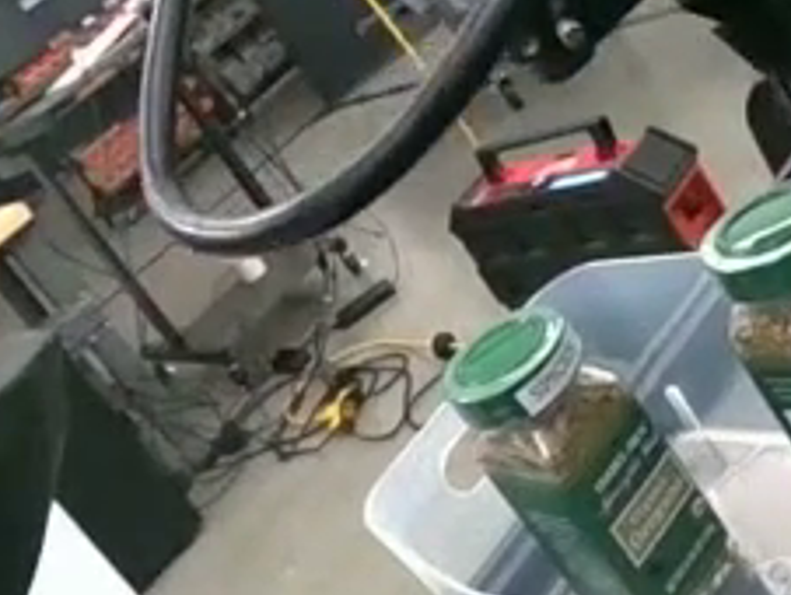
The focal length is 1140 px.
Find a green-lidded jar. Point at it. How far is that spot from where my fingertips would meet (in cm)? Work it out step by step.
Where the fingertips would meet: at (447, 376), depth ≈ 11.0 cm
Green-lidded jar: at (593, 481), depth ≈ 34.3 cm
Ahead = object depth - fingertip depth = 34.3 - 11.0 = 23.3 cm
Right of the fingertips ≈ 6.6 cm
Down from the fingertips ≈ 7.3 cm
Distance = √(ahead² + right² + down²) = √(23.3² + 6.6² + 7.3²) = 25.3 cm
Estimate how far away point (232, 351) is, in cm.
343.3
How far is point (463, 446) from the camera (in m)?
0.415
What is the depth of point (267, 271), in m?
3.745
